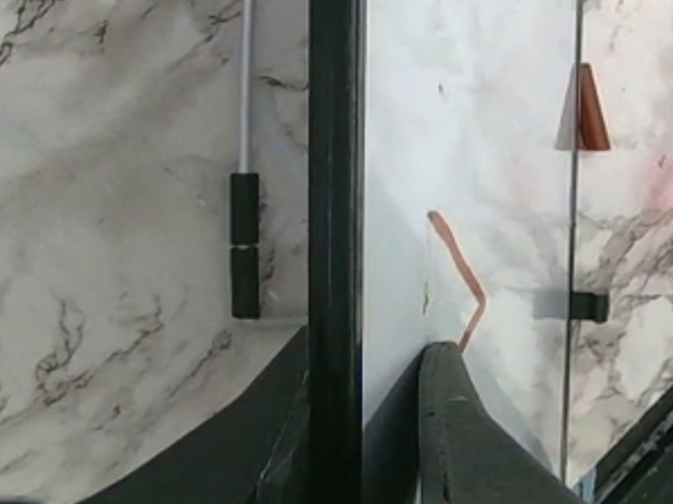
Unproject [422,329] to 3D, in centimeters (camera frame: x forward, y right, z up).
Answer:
(13.6, 1.3, -1.2)

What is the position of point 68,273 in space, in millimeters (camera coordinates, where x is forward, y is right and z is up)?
(306, -90, -7)

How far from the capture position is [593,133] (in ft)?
1.299

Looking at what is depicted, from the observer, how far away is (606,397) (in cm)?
42.9

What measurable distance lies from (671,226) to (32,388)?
1.023 feet

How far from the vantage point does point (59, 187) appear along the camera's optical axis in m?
0.302

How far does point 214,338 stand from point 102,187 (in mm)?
68

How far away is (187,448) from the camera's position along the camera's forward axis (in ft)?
0.315

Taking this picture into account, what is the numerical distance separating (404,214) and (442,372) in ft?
0.075

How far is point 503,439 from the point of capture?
0.326 ft

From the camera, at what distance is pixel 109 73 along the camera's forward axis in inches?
12.04

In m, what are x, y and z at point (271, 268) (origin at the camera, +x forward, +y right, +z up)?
(0.339, -0.024, -0.006)

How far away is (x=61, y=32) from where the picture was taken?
29.7 cm

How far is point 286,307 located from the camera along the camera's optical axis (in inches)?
13.53

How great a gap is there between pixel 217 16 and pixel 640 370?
0.892 feet

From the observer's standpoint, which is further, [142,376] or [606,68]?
[606,68]

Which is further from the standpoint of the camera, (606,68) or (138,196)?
(606,68)

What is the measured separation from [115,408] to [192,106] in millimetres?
110

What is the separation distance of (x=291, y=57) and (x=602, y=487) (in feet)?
0.868

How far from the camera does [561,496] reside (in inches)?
3.30
